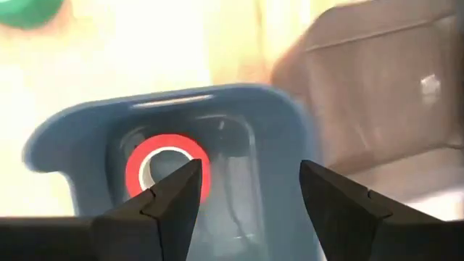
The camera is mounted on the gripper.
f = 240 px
Input: Is the red tape roll located at (163, 141) beyond where the jaws end up after a 13 cm advance along their pointing direction? Answer yes or no.
Output: No.
Input: The green tape roll located at (25, 14) is the target. How far do I shift sideways and vertically to align?
Output: 15.8 cm to the left, 7.5 cm up.
Input: What lateral correction lines the TCP up with the red tape roll located at (163, 141)?
Output: 6.1 cm to the left.
Input: The green tape roll located at (25, 14) — how far ahead of the fingertips along the approach axis?
Output: 9.0 cm.
